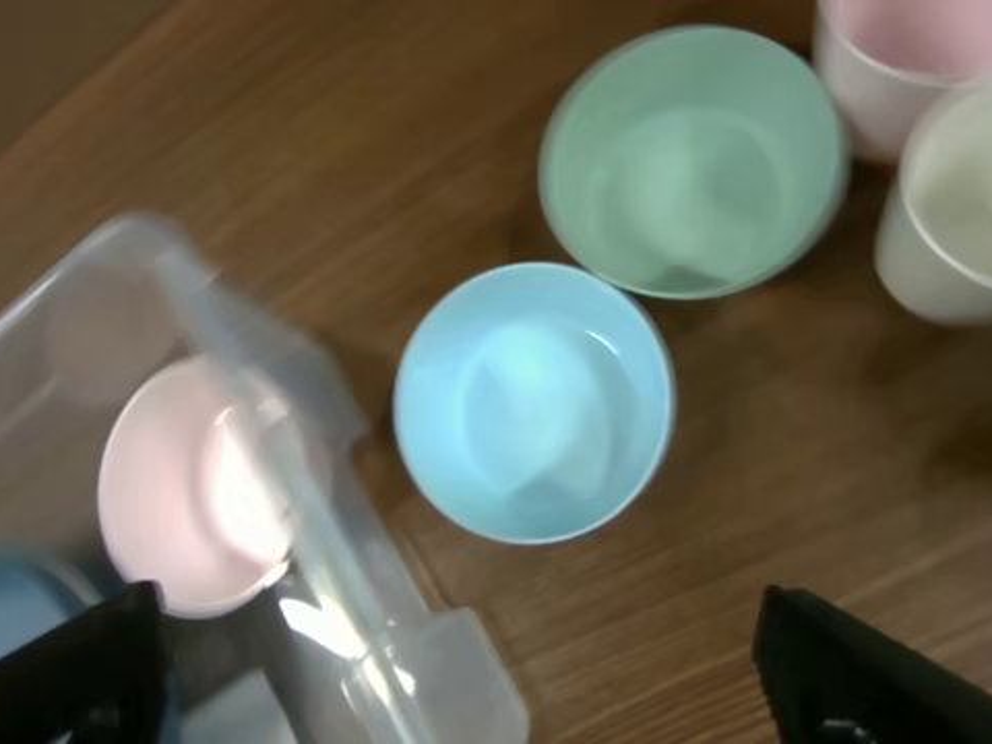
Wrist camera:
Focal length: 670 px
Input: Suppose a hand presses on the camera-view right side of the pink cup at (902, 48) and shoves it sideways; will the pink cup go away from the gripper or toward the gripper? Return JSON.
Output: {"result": "toward the gripper"}
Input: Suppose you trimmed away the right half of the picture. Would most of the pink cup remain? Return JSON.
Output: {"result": "no"}
